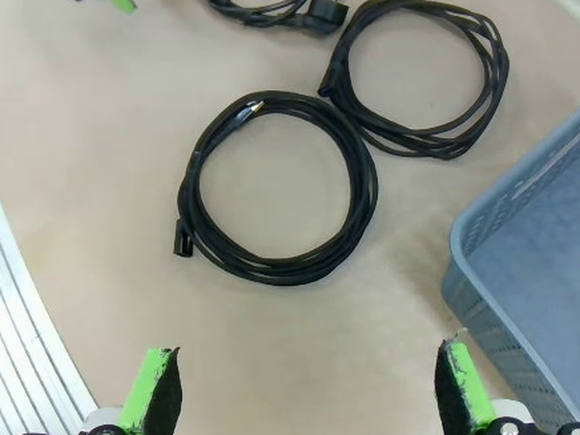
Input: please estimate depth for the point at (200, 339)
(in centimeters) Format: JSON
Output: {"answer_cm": 37.7}
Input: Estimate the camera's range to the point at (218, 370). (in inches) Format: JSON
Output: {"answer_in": 14.4}
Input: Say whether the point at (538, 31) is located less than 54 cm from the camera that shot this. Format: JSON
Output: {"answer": true}
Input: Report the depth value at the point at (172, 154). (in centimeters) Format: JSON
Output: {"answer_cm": 43.4}
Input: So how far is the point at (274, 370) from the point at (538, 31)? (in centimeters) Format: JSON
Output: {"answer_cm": 40.7}
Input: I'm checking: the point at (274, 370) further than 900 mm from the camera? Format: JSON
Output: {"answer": false}
